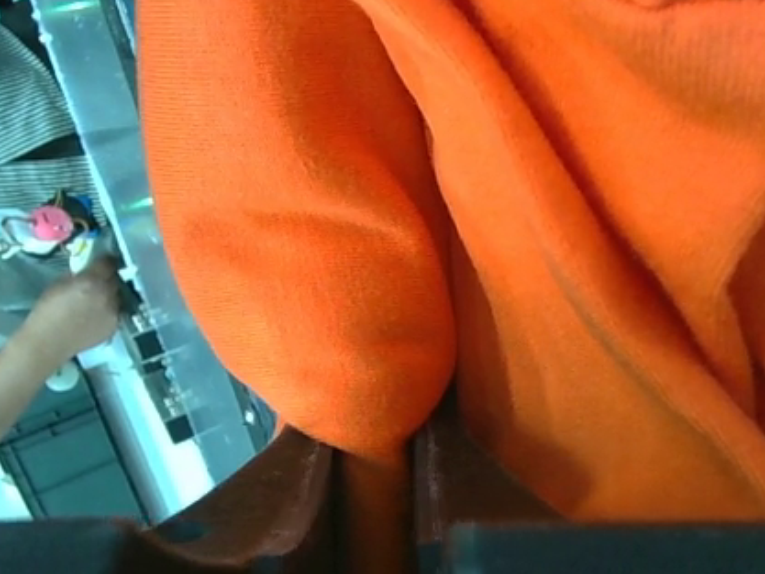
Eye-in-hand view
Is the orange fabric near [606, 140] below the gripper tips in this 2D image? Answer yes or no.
no

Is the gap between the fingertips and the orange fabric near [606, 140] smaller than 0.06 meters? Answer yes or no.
no

